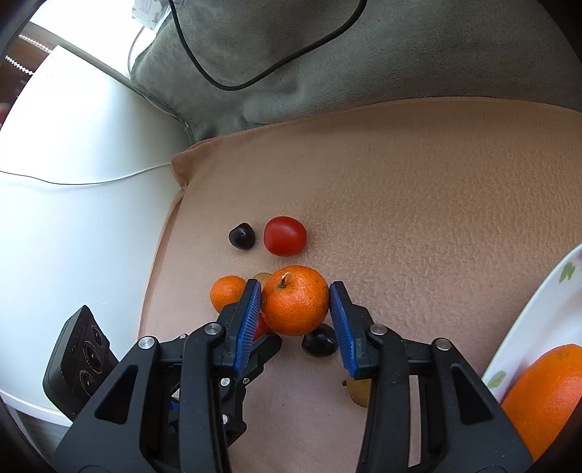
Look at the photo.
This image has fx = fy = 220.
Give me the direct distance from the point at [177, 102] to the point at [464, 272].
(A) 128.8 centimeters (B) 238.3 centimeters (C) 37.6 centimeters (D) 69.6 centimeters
C

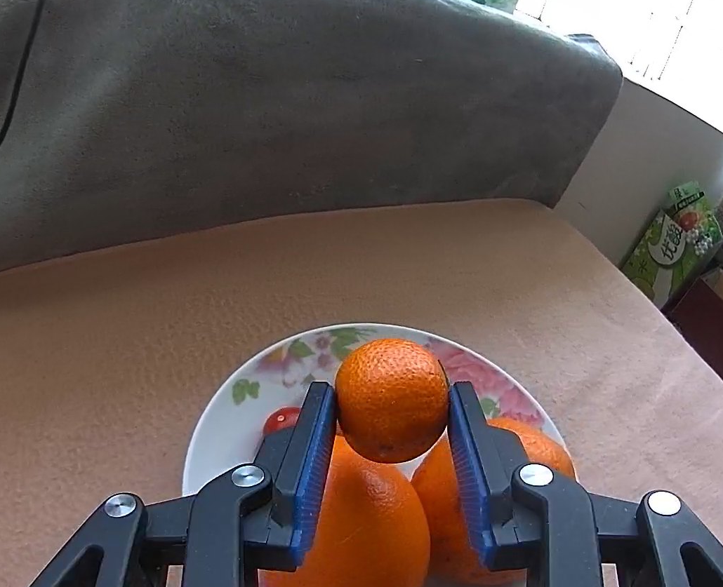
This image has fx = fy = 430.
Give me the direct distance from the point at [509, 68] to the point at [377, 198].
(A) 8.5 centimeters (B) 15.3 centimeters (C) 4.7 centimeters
B

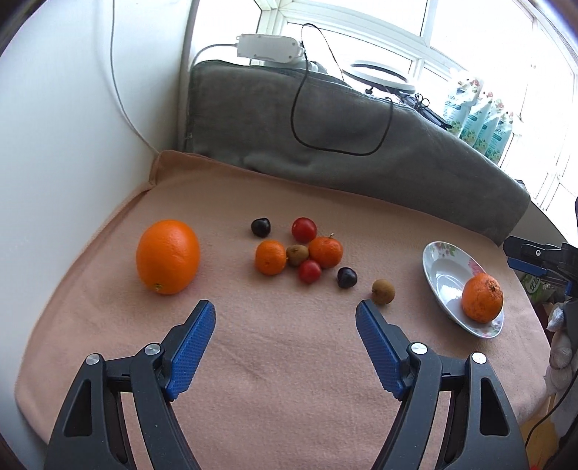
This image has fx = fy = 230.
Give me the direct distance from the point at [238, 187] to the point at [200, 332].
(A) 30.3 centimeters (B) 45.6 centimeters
A

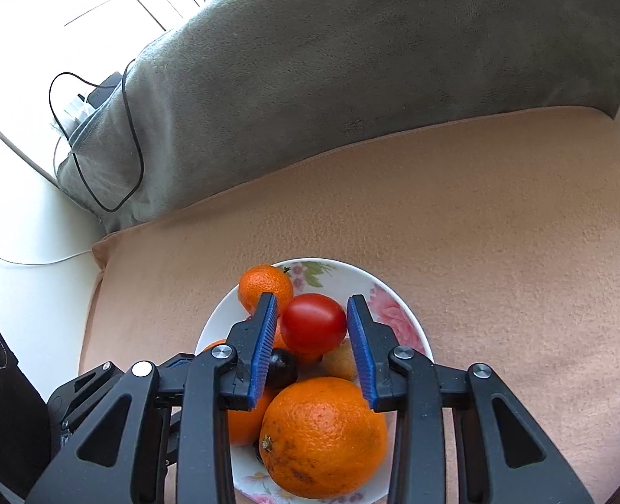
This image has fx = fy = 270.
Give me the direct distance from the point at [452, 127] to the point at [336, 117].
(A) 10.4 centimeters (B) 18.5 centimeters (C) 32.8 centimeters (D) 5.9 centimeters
A

